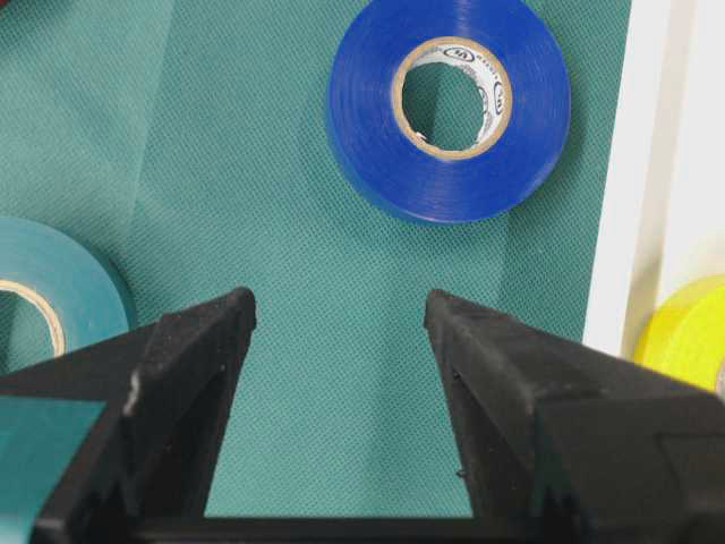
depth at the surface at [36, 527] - 7.7 centimetres
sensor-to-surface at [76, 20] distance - 22.3 centimetres
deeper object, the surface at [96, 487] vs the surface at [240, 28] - the surface at [240, 28]
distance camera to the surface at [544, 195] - 24.3 centimetres
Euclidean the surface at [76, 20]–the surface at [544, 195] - 15.6 centimetres
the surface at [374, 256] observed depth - 23.5 centimetres
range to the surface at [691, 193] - 24.8 centimetres
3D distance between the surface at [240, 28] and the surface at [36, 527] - 18.5 centimetres
